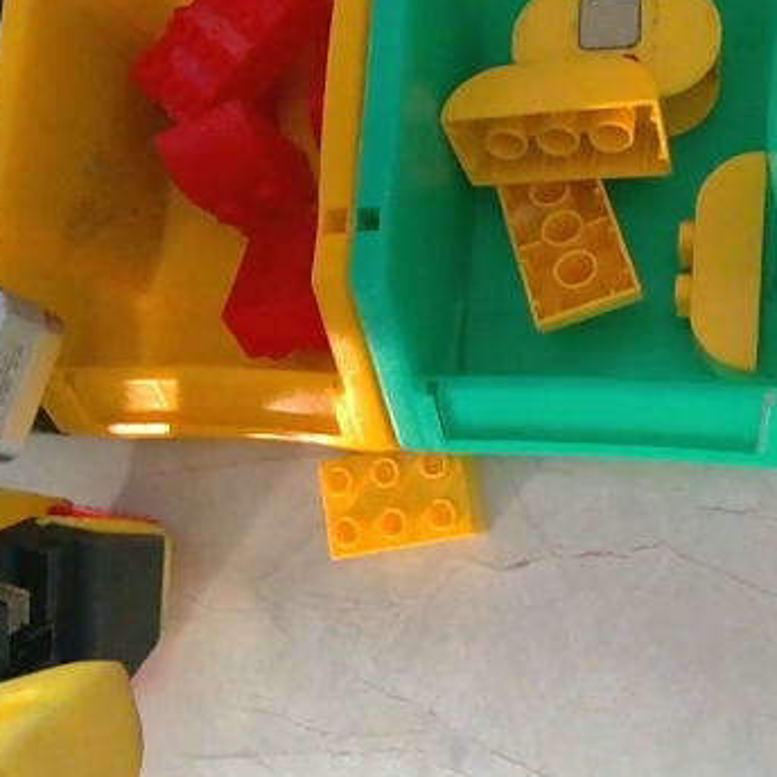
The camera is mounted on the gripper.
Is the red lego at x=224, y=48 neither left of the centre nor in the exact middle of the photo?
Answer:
no
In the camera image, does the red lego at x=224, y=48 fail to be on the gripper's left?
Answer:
no
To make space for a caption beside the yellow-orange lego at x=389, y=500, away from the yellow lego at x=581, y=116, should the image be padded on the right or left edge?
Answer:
left
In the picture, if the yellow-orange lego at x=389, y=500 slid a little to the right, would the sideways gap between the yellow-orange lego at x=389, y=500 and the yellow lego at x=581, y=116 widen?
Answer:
no
